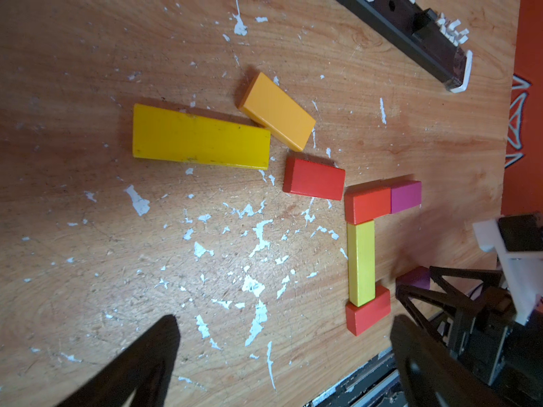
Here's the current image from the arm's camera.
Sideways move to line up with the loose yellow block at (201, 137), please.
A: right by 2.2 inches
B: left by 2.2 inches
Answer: B: left by 2.2 inches
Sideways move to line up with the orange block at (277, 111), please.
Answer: left by 0.2 inches
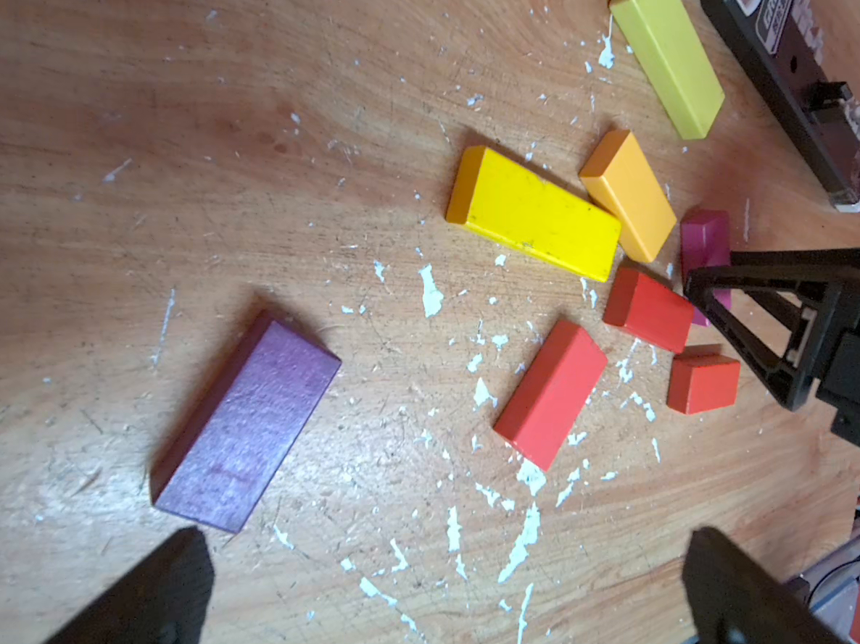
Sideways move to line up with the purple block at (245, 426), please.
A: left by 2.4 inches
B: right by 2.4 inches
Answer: A: left by 2.4 inches
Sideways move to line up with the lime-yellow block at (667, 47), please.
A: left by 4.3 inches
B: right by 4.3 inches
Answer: B: right by 4.3 inches
